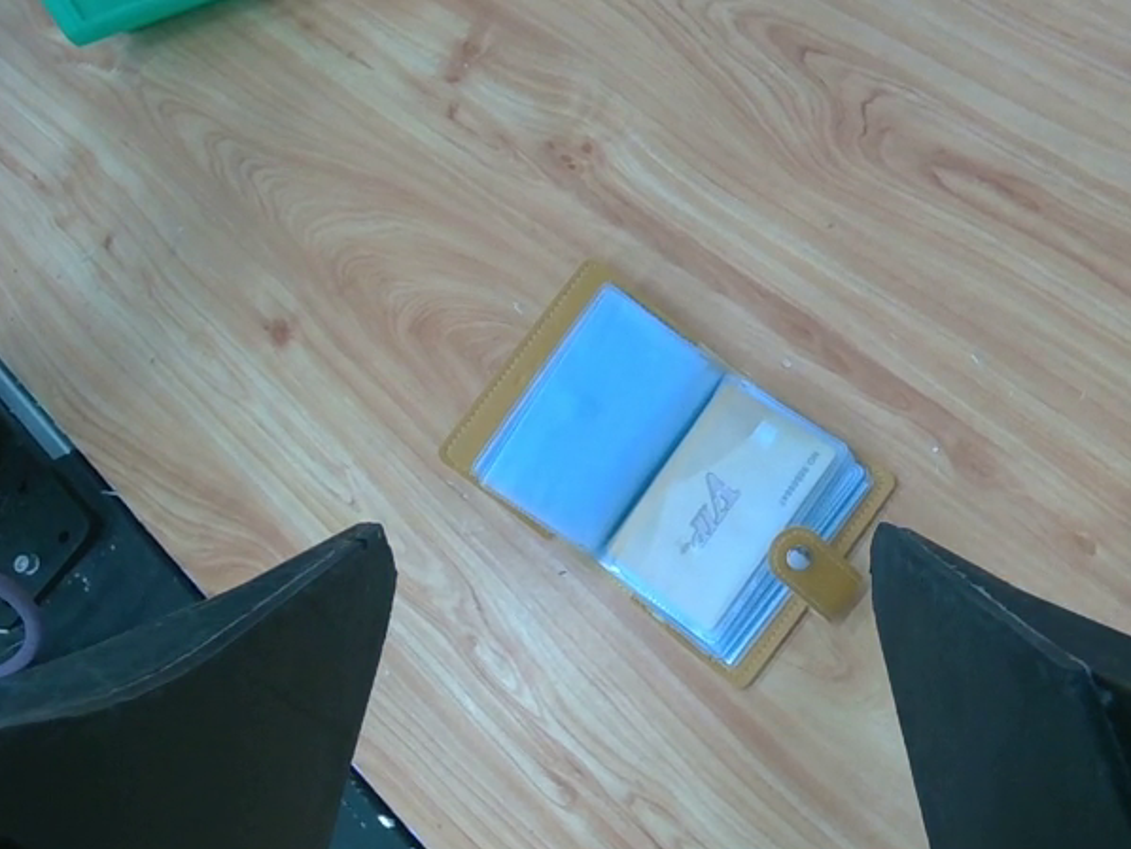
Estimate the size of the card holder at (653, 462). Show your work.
Real size ≈ 16.4 cm
Edge pixels: (515, 352), (848, 606)
Size in pixels = √((848 − 515)² + (606 − 352)²) = 419 px
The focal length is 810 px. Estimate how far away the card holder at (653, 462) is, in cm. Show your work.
Depth = focal length × real size / size in pixels = 810 × 16.4 / 419 = 31.7 cm
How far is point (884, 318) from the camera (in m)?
0.337
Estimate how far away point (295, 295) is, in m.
0.406
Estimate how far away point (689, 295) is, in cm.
35.9
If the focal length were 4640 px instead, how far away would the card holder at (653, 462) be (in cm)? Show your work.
Depth = focal length × real size / size in pixels = 4640 × 16.4 / 419 = 181.6 cm
